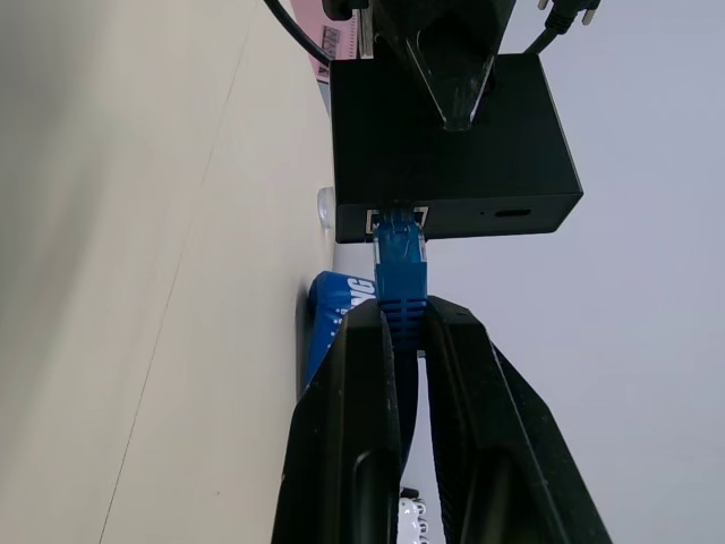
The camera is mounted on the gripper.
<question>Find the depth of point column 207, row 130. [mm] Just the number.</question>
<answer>332</answer>
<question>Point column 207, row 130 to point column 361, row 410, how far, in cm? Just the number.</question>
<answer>31.7</answer>
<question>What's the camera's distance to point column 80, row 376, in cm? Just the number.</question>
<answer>19.0</answer>
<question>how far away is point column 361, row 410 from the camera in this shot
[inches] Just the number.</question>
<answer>2.4</answer>
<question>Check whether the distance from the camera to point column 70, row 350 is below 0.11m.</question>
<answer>No</answer>
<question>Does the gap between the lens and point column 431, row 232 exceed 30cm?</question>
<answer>No</answer>
